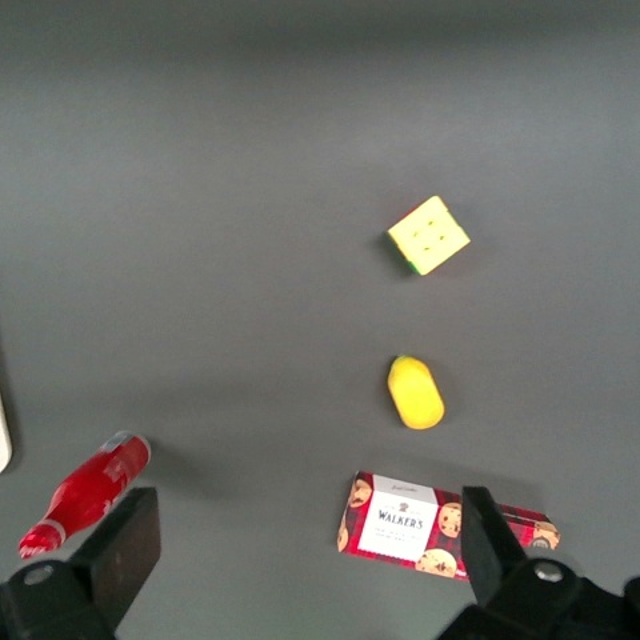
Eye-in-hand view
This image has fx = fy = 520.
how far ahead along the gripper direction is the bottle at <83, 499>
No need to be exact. 31 centimetres more.
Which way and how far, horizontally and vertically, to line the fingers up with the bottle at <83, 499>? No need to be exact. Shift it 23 centimetres left and 16 centimetres down.
